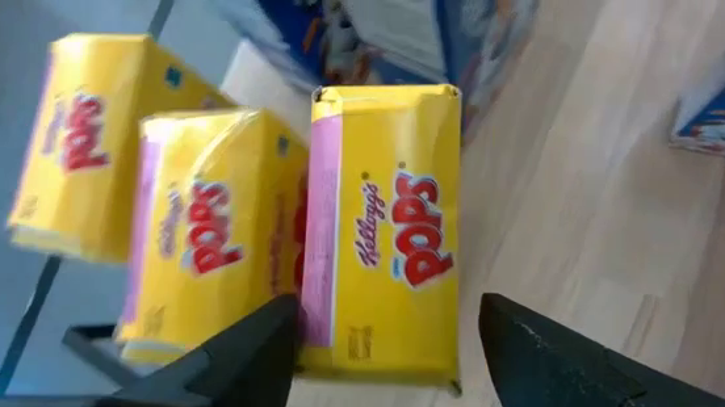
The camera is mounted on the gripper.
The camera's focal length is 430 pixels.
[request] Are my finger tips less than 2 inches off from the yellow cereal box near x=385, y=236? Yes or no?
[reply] yes
